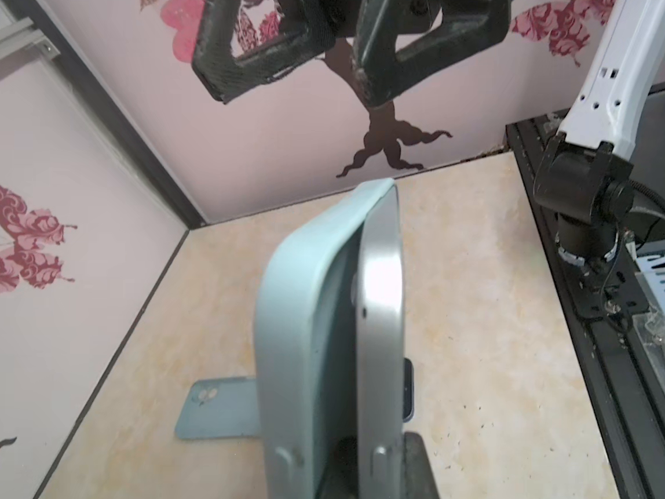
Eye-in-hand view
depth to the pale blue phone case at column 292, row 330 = 6.4 centimeters
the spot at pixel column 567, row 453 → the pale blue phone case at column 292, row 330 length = 39.1 centimeters
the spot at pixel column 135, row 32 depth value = 70.6 centimeters
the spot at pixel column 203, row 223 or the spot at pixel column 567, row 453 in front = the spot at pixel column 567, row 453
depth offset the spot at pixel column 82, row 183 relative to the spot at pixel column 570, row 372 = 39.5 centimeters
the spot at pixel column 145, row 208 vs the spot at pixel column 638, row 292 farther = the spot at pixel column 145, row 208
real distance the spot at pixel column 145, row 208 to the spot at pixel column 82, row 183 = 13.4 centimeters
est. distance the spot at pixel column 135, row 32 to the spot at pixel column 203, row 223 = 40.8 centimeters
